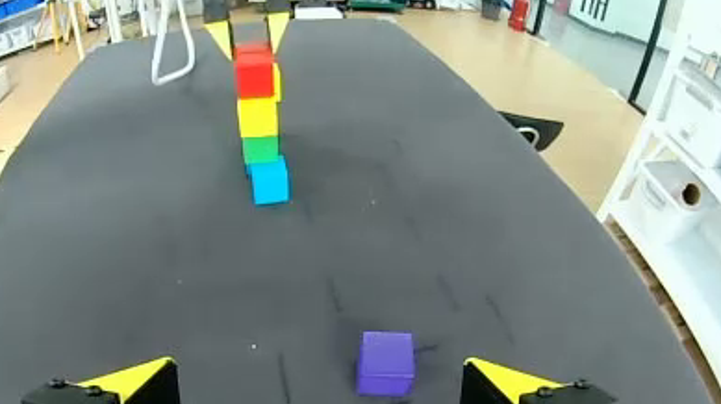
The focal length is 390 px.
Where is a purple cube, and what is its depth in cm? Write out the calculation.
Pixel: (386, 353)
Opposite edges: (358, 364), (414, 364)
Size in pixels = 414 - 358 = 56 px
Physical size ≈ 3.1 cm
Distance = focal length × physical size / size in pixels = 390 × 3.1 / 56 = 21.6 cm
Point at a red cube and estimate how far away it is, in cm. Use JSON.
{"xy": [254, 56], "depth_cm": 29.2}
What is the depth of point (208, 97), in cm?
49.0
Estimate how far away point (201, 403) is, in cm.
21.3
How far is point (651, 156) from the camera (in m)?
1.183
